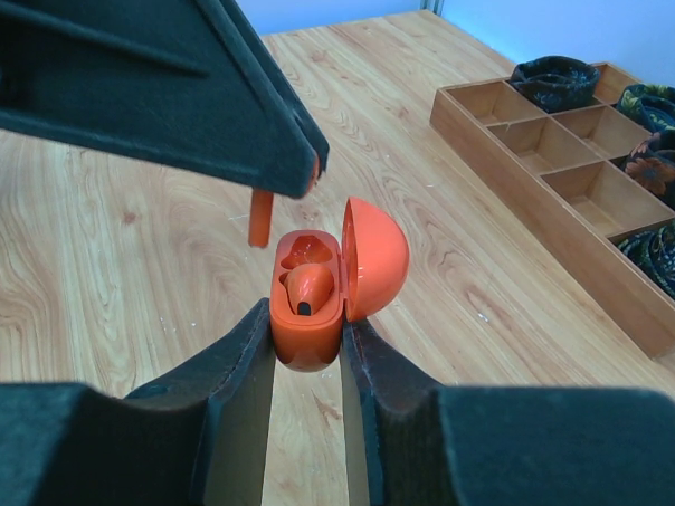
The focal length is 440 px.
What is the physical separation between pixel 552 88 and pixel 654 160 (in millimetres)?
134

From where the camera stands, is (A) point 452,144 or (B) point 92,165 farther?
(A) point 452,144

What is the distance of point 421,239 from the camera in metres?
0.411

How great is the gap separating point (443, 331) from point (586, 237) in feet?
0.481

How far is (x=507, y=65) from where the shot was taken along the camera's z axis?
0.672m

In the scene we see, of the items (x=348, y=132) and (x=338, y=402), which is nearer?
(x=338, y=402)

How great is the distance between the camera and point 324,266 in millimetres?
123

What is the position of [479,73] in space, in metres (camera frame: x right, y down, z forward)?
(0.211, -0.267, 0.646)

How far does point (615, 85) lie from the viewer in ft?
1.860

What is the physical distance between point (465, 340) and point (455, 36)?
0.593 m

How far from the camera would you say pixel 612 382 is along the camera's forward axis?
32.4cm

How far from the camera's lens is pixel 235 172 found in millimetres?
105

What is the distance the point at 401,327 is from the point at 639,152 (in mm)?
280

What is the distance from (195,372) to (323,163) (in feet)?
0.215

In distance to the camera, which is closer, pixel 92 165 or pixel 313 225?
pixel 313 225

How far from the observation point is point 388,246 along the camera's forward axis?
116mm

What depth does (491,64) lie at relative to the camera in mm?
668

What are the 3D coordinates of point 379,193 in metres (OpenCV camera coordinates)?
(0.043, -0.061, 0.452)

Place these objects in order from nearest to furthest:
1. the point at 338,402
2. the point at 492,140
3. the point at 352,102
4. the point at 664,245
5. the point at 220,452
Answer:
the point at 220,452
the point at 338,402
the point at 664,245
the point at 492,140
the point at 352,102

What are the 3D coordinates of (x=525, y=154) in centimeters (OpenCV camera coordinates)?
(21.6, -11.3, 50.2)

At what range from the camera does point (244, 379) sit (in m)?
0.086

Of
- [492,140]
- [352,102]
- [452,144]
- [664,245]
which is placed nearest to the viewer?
[664,245]

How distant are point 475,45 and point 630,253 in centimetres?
49.2
